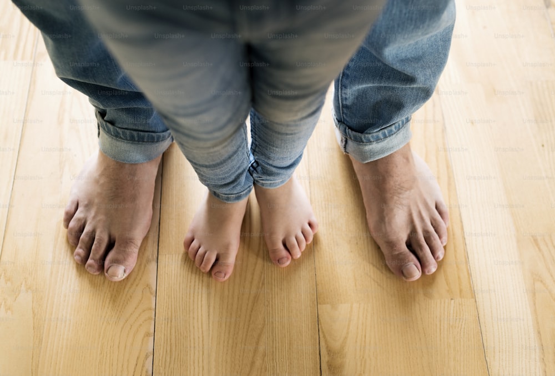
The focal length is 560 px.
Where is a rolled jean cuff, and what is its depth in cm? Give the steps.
Pixel: (373, 140)
Opposite edges: (339, 144), (412, 135)
Size in pixels = √((412 − 339)² + (144 − 135)²) = 74 px
True size ≈ 10.5 cm
Distance from the camera = focal length × true size ÷ size in pixels = 560 × 10.5 ÷ 74 = 79.5 cm
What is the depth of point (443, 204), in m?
0.846
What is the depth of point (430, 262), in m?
0.810
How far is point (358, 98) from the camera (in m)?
0.743
